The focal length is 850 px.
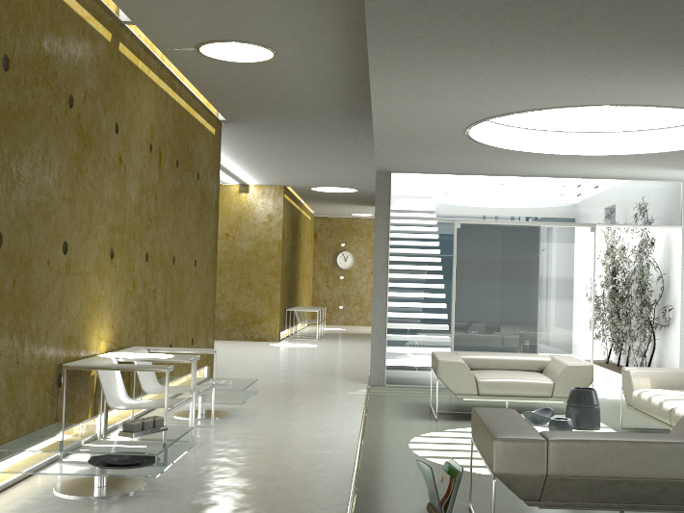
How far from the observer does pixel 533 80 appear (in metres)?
5.83

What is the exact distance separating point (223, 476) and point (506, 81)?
3.27m

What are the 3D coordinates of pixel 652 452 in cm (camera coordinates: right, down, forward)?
(142, 90, 384)

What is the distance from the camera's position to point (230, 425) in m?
7.46

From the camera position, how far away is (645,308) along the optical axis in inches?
432

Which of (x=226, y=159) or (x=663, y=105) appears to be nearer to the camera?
(x=663, y=105)

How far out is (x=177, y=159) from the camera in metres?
8.93

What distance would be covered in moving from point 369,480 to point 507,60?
9.25 feet

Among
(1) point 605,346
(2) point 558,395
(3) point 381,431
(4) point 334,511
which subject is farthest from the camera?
(1) point 605,346

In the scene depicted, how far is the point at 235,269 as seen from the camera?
18.1m

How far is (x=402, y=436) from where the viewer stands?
7.12m

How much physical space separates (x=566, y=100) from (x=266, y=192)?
12167 millimetres

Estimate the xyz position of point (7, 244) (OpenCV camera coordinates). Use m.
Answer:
(-1.92, -0.07, 5.00)

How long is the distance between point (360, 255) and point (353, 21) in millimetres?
19373

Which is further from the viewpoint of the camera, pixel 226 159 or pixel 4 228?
pixel 226 159

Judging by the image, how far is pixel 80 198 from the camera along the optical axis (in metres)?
6.15

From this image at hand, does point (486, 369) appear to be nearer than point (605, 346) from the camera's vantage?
Yes

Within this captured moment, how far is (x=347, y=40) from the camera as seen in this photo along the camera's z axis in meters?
7.18

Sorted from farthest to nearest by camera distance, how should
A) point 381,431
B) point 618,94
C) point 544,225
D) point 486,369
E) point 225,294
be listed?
1. point 225,294
2. point 544,225
3. point 486,369
4. point 381,431
5. point 618,94

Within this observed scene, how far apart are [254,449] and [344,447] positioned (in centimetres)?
69

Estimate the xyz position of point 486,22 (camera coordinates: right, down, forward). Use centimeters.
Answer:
(79, -127, 460)

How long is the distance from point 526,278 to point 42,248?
21.9ft

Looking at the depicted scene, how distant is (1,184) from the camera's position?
491cm
